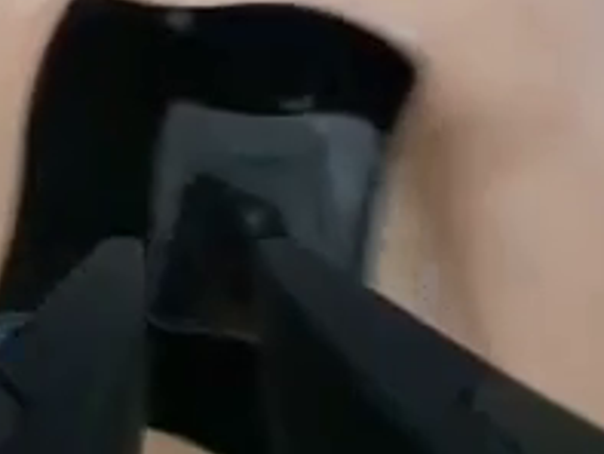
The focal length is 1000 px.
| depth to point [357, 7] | 22.0 cm |
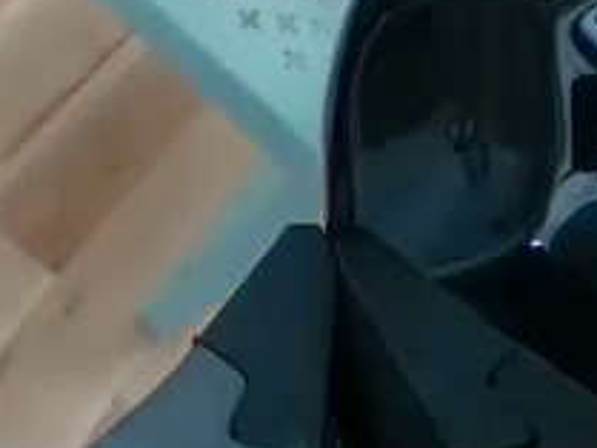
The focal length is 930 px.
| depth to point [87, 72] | 38.9 cm |
